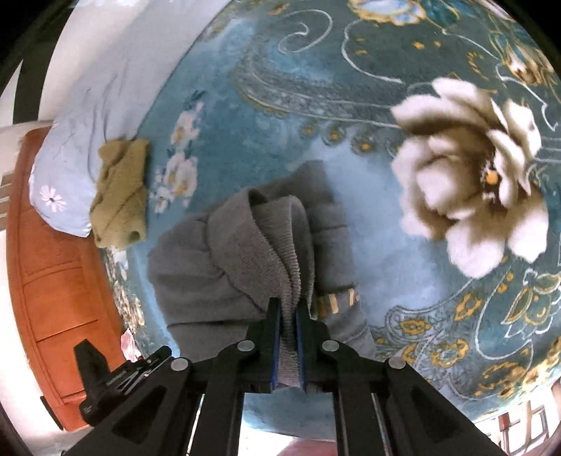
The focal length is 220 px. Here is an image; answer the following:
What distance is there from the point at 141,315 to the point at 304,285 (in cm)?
64.4

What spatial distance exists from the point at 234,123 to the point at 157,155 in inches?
8.55

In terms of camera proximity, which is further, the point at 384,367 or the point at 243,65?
the point at 243,65

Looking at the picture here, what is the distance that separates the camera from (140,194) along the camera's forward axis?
0.364 metres

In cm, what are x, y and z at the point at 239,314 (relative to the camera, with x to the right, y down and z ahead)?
(-3.0, 4.7, 14.1)

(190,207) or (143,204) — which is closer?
(190,207)

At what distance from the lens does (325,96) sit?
0.514ft

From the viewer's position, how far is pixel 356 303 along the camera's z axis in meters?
0.156

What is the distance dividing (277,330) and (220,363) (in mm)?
32

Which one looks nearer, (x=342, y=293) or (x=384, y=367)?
(x=384, y=367)

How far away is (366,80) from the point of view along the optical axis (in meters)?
0.132

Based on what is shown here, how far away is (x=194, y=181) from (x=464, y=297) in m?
0.333

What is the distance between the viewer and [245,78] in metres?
0.197

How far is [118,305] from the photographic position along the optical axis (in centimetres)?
70.9

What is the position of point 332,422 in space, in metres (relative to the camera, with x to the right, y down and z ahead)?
(0.063, 0.226, 0.201)

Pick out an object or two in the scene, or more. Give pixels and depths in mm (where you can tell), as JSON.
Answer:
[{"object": "pale blue pillow", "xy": [77, 140]}, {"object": "olive-yellow knit garment", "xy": [121, 189], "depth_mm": 349}, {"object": "teal floral blanket", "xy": [315, 87], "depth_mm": 159}, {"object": "grey knit garment", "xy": [242, 253], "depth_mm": 132}]

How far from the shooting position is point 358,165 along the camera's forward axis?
0.155 m

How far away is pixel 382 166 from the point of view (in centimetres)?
14.4
